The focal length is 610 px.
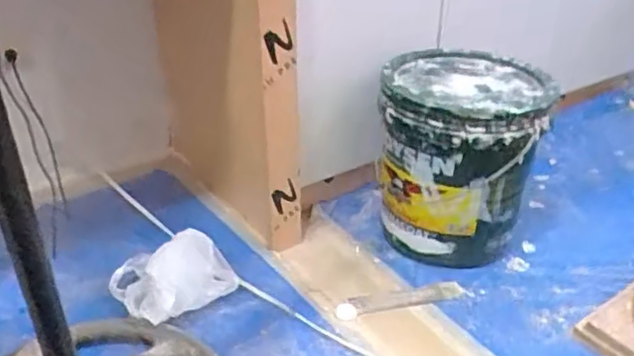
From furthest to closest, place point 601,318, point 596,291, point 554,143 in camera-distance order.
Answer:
point 554,143
point 596,291
point 601,318

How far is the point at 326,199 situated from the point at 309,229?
0.255 ft

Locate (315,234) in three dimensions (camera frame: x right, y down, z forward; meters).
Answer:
(-0.003, 0.121, 1.304)

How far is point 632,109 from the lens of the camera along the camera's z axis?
6.004 feet

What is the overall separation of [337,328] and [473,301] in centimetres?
25.4

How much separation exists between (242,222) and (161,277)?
33.0cm

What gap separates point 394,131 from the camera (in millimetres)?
1090

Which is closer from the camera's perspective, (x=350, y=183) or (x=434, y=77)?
(x=434, y=77)

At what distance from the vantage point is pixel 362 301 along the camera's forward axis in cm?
110.6

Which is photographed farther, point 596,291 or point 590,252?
point 590,252

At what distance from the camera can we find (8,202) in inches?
24.75

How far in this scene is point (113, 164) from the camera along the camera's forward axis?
143.4 cm

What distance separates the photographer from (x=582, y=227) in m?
1.317

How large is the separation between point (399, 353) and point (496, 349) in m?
0.162

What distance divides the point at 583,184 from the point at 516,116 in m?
0.581

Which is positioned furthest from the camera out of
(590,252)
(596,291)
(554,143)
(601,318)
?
(554,143)

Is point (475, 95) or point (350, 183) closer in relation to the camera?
point (475, 95)

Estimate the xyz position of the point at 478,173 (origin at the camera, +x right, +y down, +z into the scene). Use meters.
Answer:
(0.274, -0.007, 1.043)

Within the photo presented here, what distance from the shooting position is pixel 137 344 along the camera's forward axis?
97.9 cm

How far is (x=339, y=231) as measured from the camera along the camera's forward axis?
53.29 inches

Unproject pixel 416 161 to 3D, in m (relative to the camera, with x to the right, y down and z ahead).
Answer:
(0.178, -0.030, 1.099)

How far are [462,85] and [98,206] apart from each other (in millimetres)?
759

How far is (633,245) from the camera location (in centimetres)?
125.8
